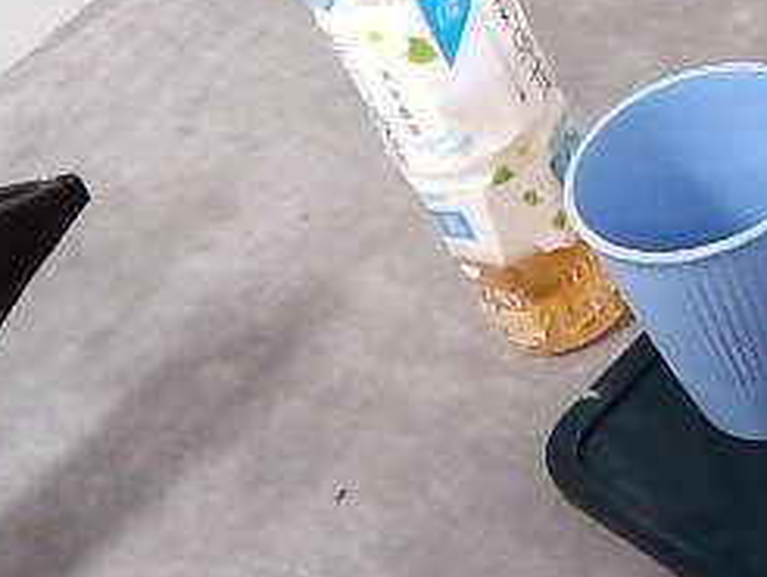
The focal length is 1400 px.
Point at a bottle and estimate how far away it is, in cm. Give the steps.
Location: (413, 4)
Edges: (377, 121), (533, 43)
Size in pixels = √((533 − 377)² + (121 − 43)²) = 174 px
Actual size ≈ 5.8 cm
Depth = focal length × actual size / size in pixels = 1400 × 5.8 / 174 = 46.7 cm
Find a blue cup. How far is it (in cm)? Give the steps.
Location: (703, 185)
Edges: (695, 69), (722, 429)
Size in pixels = √((722 − 695)² + (429 − 69)²) = 361 px
Actual size ≈ 11.9 cm
Depth = focal length × actual size / size in pixels = 1400 × 11.9 / 361 = 46.1 cm
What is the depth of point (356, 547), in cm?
51.6
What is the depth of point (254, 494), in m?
0.556
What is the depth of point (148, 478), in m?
0.585
